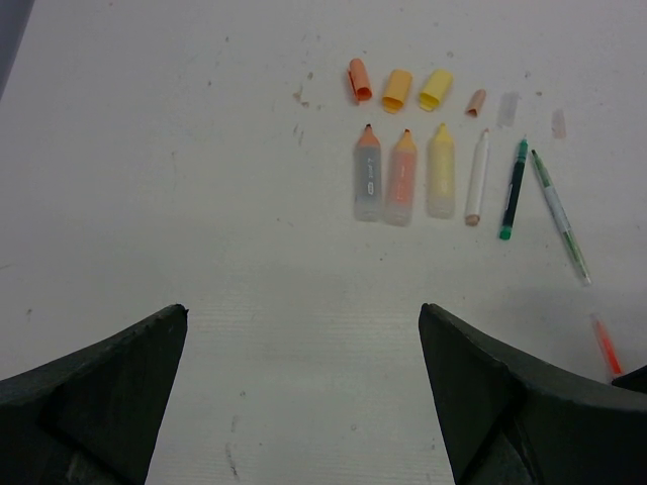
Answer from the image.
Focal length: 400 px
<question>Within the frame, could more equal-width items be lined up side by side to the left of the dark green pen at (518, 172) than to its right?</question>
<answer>Yes.</answer>
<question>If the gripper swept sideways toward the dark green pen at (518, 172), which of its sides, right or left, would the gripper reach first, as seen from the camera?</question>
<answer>Left.</answer>
